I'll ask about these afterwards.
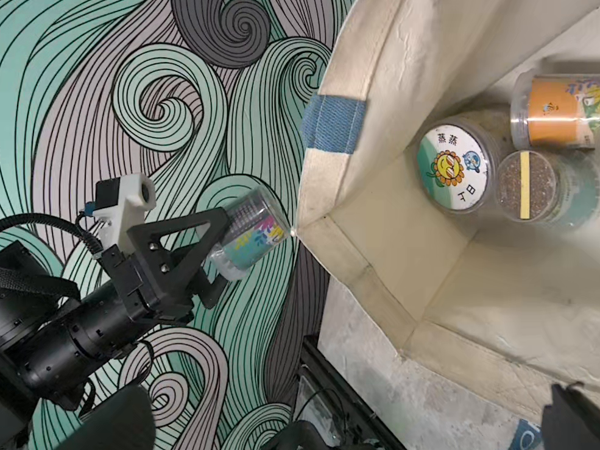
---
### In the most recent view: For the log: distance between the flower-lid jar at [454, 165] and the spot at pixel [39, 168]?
Approximately 59.9 cm

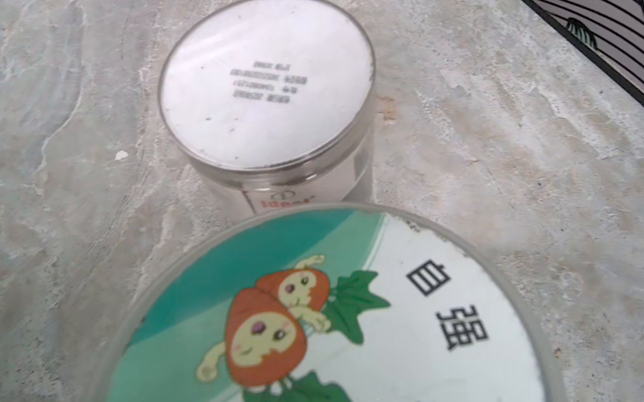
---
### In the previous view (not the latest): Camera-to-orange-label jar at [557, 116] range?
Approximately 29.8 cm

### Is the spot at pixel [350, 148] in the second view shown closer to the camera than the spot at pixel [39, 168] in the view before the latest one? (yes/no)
Yes

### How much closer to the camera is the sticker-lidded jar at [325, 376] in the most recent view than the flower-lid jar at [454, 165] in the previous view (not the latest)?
28.4 cm

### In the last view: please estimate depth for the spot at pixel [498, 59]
Approximately 28.2 cm

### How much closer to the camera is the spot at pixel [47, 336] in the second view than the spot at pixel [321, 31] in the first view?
55.6 cm

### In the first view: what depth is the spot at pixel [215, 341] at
Approximately 77.1 cm

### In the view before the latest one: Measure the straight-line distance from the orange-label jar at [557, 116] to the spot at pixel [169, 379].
Approximately 69.0 cm

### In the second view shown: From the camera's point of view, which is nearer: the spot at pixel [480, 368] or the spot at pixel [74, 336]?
The spot at pixel [480, 368]

